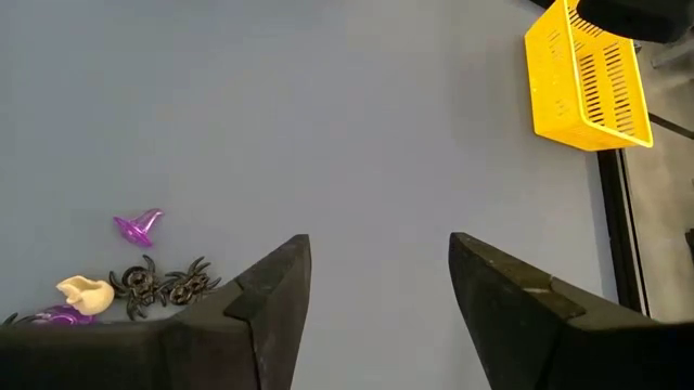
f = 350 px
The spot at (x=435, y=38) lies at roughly thirty-four centimetres from the camera.
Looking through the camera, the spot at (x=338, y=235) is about twenty-four centimetres away.
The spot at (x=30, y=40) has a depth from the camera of nineteen centimetres.
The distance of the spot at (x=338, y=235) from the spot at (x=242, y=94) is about twelve centimetres.
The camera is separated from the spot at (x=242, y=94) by twenty-four centimetres.
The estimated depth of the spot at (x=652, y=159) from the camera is two hundred sixteen centimetres.
